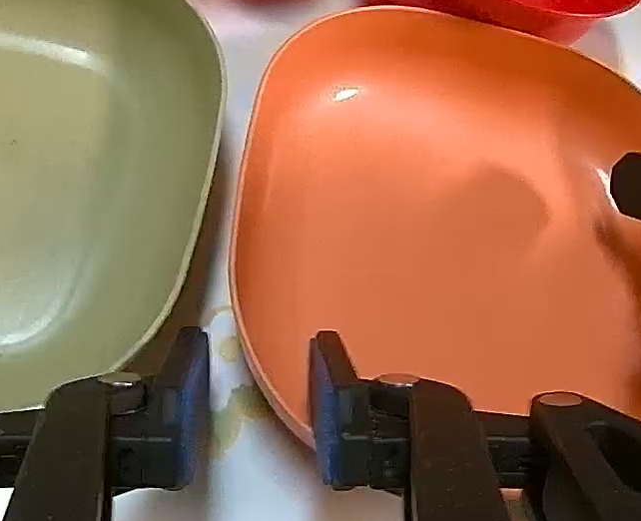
Looking at this photo, would you say the surface at [72, 359] is nearer to the camera than the surface at [415, 217]?
=> yes
For this image, determine the depth of the surface at [512, 374]. Measure in cm. Leave out the unit.
=> 19.5
delta depth the surface at [599, 53] vs the surface at [30, 299], in cm? Leave out the unit.
=> 9.4
Need the closer of the surface at [365, 300] and the surface at [544, 113] to the camera.
=> surface at [365, 300]
